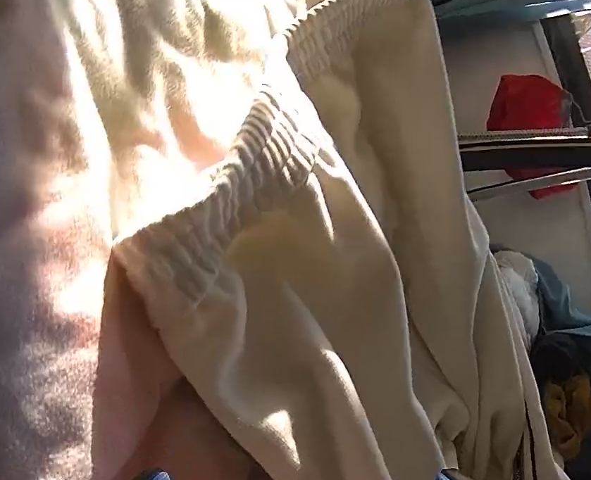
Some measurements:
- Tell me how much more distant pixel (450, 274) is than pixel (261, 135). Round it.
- about 6 inches
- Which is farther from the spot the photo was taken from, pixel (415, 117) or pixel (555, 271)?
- pixel (555, 271)
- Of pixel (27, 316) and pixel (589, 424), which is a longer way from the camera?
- pixel (589, 424)
